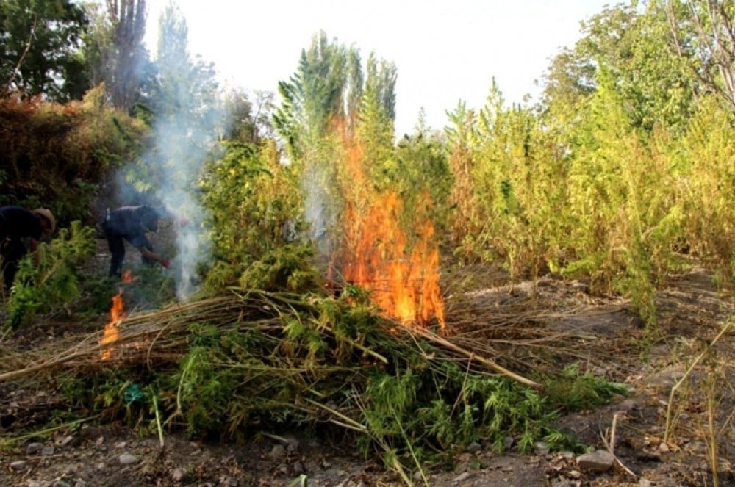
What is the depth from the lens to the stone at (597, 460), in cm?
256.8
